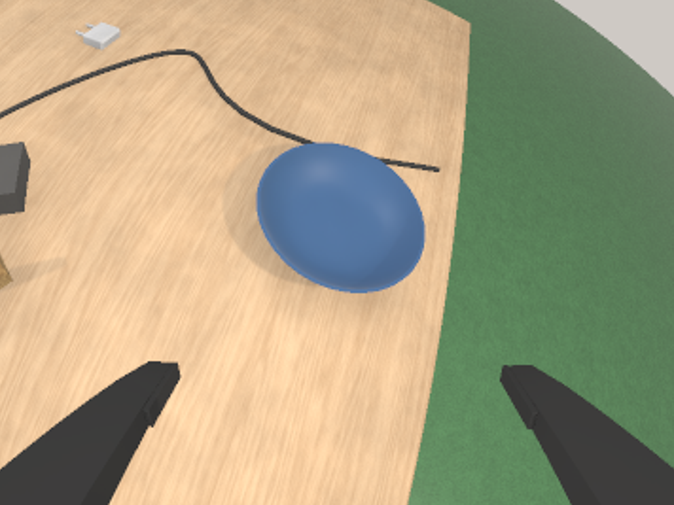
(1) Please find the distance between the bowl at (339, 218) and the gripper's fingertips.
Solution: 29.5 cm
